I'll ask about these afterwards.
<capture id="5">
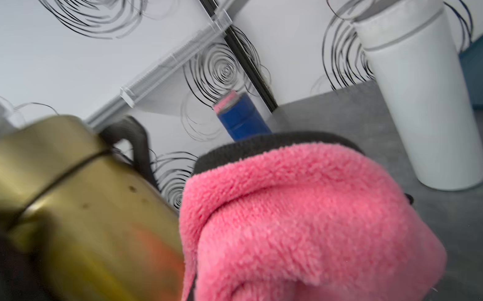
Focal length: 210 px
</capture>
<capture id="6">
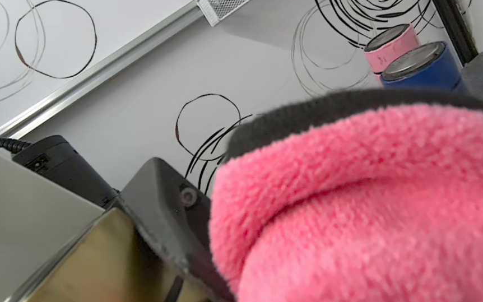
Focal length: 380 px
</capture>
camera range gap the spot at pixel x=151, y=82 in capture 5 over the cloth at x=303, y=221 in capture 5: 584 mm
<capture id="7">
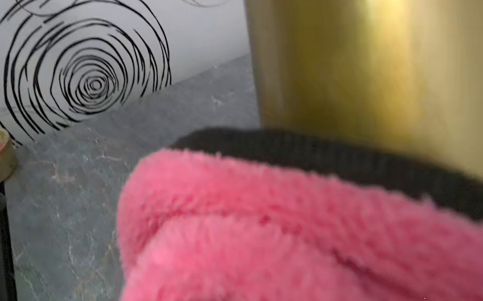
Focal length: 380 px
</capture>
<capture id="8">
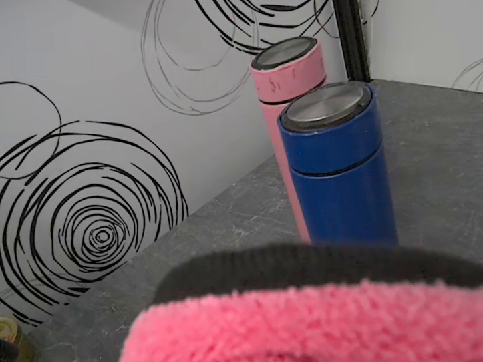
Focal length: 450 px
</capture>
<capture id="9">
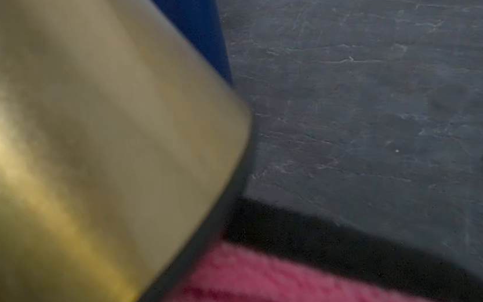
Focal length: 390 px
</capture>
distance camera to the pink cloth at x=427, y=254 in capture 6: 56 mm
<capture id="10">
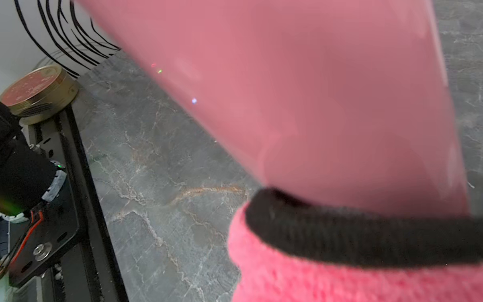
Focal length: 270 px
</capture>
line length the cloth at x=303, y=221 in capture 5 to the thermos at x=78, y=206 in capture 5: 92 mm
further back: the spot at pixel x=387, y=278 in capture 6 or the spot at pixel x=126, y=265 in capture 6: the spot at pixel x=126, y=265 in capture 6
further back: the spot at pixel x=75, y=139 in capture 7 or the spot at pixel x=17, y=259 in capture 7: the spot at pixel x=75, y=139 in capture 7
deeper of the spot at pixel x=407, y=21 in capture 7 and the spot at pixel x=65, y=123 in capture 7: the spot at pixel x=65, y=123 in capture 7
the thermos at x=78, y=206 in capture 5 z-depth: 84 mm
